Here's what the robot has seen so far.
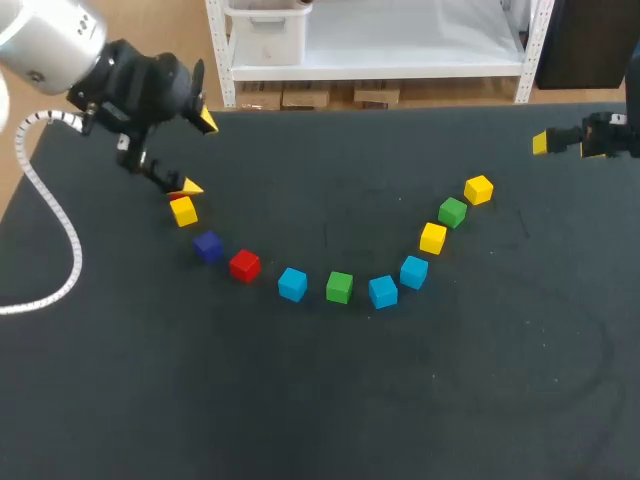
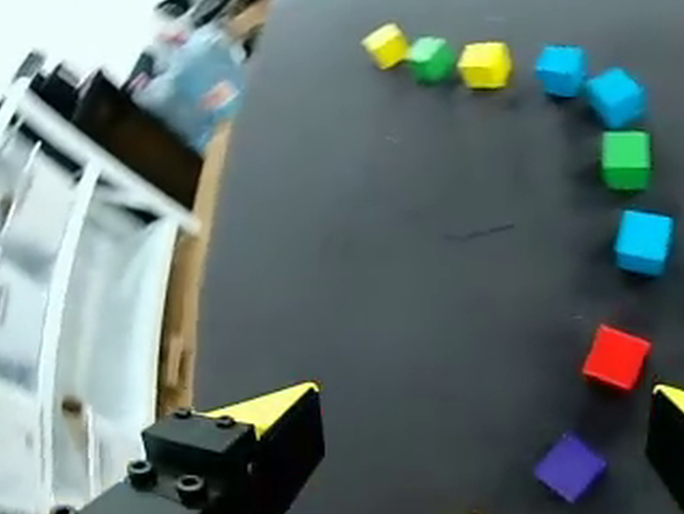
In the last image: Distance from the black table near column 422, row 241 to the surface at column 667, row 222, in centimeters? Approx. 18.4 cm.
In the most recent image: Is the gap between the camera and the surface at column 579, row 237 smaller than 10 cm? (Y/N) N.
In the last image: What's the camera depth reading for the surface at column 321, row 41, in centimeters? Approx. 56.2 cm.
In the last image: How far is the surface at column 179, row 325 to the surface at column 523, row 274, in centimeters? Approx. 166.4 cm.
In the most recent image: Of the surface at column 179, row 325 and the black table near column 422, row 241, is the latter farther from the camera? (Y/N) N.
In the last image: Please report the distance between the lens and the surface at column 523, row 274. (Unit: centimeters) Approx. 29.3 cm.
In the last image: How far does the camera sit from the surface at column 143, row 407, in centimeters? Approx. 142.2 cm.
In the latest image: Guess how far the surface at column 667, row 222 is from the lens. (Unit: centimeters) Approx. 21.9 cm.
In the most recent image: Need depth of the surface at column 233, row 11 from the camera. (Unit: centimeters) Approx. 263.4 cm.
